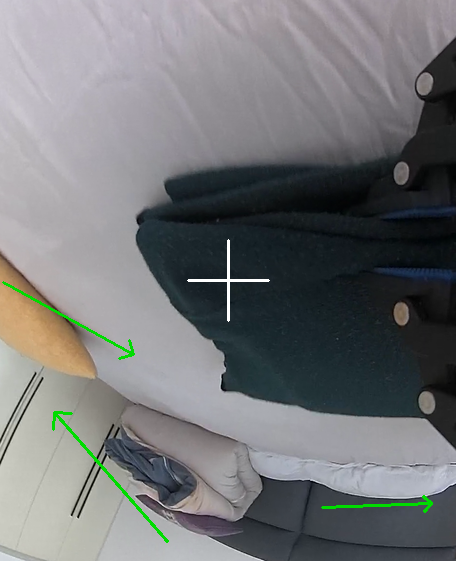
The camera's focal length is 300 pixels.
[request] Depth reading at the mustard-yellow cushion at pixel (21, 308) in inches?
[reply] 19 inches
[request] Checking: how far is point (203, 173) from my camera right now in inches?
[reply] 6 inches
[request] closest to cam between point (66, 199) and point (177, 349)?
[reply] point (66, 199)
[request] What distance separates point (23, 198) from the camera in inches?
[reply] 10 inches
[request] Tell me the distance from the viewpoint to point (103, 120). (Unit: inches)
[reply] 6 inches
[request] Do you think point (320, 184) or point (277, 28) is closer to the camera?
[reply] point (277, 28)
